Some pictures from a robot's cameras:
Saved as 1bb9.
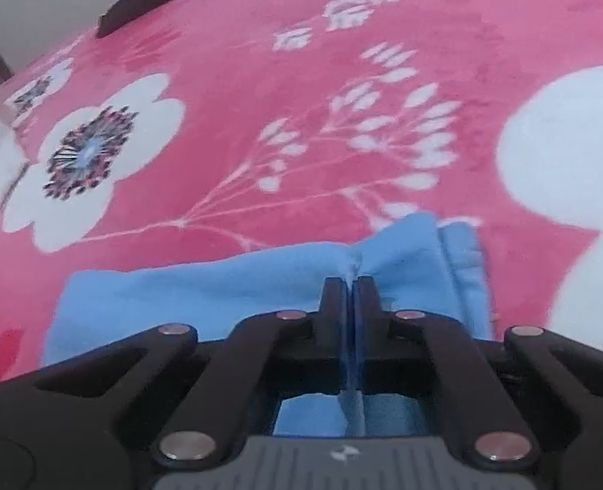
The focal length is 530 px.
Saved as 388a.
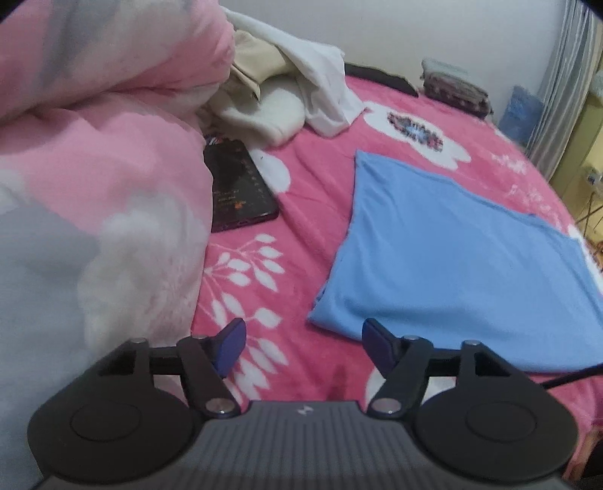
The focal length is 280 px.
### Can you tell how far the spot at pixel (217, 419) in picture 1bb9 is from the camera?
The camera is 68 mm from the spot at pixel (217, 419) in picture 1bb9.

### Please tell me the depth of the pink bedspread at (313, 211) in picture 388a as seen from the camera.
Close to 285 mm.

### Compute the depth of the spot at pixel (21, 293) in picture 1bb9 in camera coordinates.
Approximately 371 mm.

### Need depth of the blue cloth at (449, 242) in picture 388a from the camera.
287 mm, roughly.

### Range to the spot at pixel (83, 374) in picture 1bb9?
Roughly 78 mm.

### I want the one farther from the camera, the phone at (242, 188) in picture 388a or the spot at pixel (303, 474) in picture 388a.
The phone at (242, 188) in picture 388a is further.

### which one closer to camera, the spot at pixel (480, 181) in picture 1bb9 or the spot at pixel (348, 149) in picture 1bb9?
The spot at pixel (480, 181) in picture 1bb9 is closer.

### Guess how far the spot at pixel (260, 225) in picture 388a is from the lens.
Approximately 269 mm.

